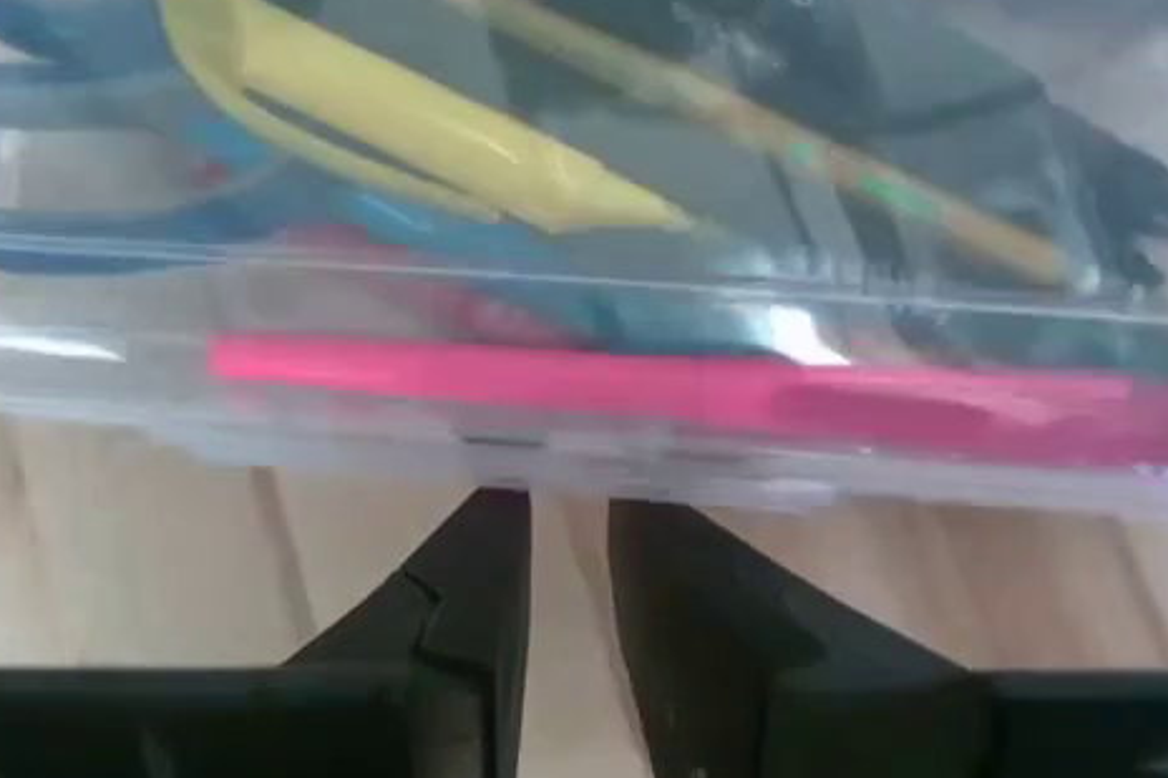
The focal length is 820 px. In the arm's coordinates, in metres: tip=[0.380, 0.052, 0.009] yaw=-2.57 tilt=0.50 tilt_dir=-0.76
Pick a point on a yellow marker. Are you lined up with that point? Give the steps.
Yellow marker: pixel (507, 149)
Spot straight below the gripper: (575, 497)
Gap right in the image: about -0.009 m
Gap up in the image: about 0.054 m
Image right, in the arm's axes = (cos(yaw), sin(yaw)) = (cos(-2.57), sin(-2.57)) = (-0.841, -0.541)
Image up, in the arm's axes = (-sin(yaw), cos(yaw)) = (0.541, -0.841)
Move = gap right * image right + gap up * image up = -0.009 * (-0.841, -0.541) + 0.054 * (0.541, -0.841) = (0.037, -0.041) m
Goal = tip + move = (0.380, 0.052) + (0.037, -0.041) = (0.417, 0.011) m
Length of the move = sqrt(0.037^2 + (-0.041)^2) = 0.055 m
Lined up (within 0.02 m)? 0.055 >= 0.02, so no
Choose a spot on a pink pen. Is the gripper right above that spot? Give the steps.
Pink pen: pixel (1088, 419)
Spot straight below the gripper: (575, 497)
Gap right in the image: about 0.076 m
Gap up in the image: about 0.011 m
Image right, in the arm's axes = (cos(yaw), sin(yaw)) = (cos(-2.57), sin(-2.57)) = (-0.841, -0.541)
Image up, in the arm's axes = (-sin(yaw), cos(yaw)) = (0.541, -0.841)
Move = gap right * image right + gap up * image up = 0.076 * (-0.841, -0.541) + 0.011 * (0.541, -0.841) = (-0.058, -0.050) m
Goal = tip + move = (0.380, 0.052) + (-0.058, -0.050) = (0.322, 0.002) m
Length of the move = sqrt((-0.058)^2 + (-0.050)^2) = 0.077 m
Lined up (within 0.02 m)? 0.077 >= 0.02, so no
